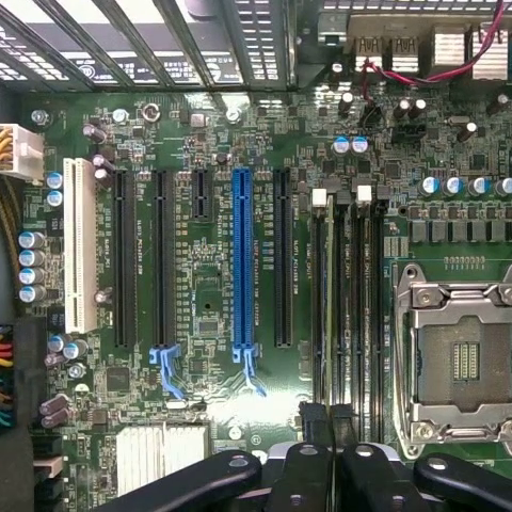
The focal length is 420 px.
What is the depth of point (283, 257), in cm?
21.7
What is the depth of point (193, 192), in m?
0.214
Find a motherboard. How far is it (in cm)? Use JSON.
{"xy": [249, 258], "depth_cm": 21.4}
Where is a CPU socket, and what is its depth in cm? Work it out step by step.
Location: (467, 376)
Edge pixels: (468, 283), (471, 440)
Size in pixels = √((471 - 468)² + (440 - 283)²) = 157 px
Physical size ≈ 8.3 cm
Depth = focal length × physical size / size in pixels = 420 × 8.3 / 157 = 22.2 cm
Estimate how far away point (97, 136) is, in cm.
21.0
